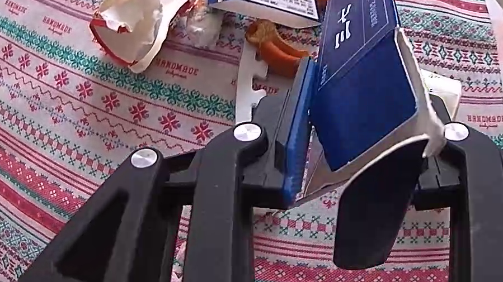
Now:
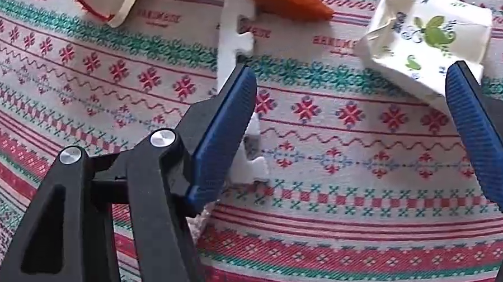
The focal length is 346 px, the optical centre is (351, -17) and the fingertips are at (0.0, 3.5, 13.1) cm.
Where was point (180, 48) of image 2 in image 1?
[198, 97]
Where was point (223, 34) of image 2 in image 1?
[240, 89]
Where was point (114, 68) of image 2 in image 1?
[134, 109]
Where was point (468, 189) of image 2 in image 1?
[439, 222]
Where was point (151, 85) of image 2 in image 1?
[171, 127]
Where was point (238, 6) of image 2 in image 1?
[253, 66]
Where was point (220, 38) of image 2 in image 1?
[237, 92]
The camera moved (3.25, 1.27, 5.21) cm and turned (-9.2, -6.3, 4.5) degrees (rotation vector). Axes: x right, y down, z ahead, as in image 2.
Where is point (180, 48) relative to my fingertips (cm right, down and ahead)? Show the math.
In image 1: (198, 97)
Lens distortion: significant, but it mostly cancels in the depth
With the camera's turn undone = (198, 97) rotated by (9.2, 6.3, -4.5) degrees = (253, 44)
Shift in x = 253 - 180 = 73 px
Pixels from centre = 253 - 351 = -98 px
Depth = (focal length * move right - pixels from centre * move ahead) / shift = (346 * 3.25 - (-98) * 5.21) / 73 = (1124.5 - (-510.58)) / 73 = 1635.08 / 73 = 22.4 cm
Right of the camera ≈ -12.4 cm
Down from the camera ≈ 4.6 cm
Offset = (right, down, depth) - fingertips = (-12.4, 4.6, 22.4) - (0.0, 3.5, 13.1) = (-12.4, 1.1, 9.3) cm
Is that point where the fingertips would close? no
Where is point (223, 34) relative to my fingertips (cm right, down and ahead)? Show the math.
In image 1: (240, 89)
Lens distortion: significant, but it mostly cancels in the depth
With the camera's turn undone = (240, 89) rotated by (9.2, 6.3, -4.5) degrees = (290, 35)
Shift in x = 290 - 223 = 67 px
Pixels from centre = 290 - 351 = -61 px
Depth = (focal length * move right - pixels from centre * move ahead) / shift = (346 * 3.25 - (-61) * 5.21) / 67 = (1124.5 - (-317.81)) / 67 = 1442.31 / 67 = 21.5 cm
Right of the camera ≈ -8.4 cm
Down from the camera ≈ 3.3 cm
Offset = (right, down, depth) - fingertips = (-8.4, 3.3, 21.5) - (0.0, 3.5, 13.1) = (-8.4, -0.2, 8.4) cm
Is that point where the fingertips would close? no
